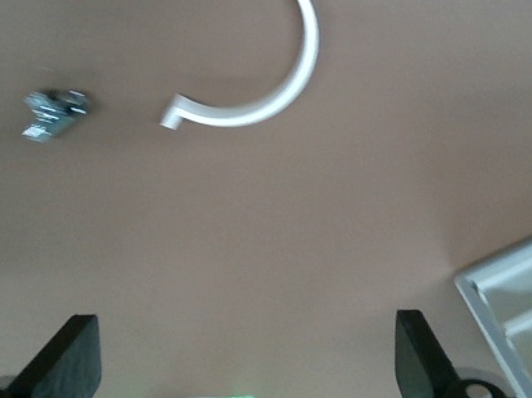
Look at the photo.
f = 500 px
<question>Quick one: fingertip distance to the curved strip at (309, 52)?</question>
<answer>around 31.1 cm</answer>
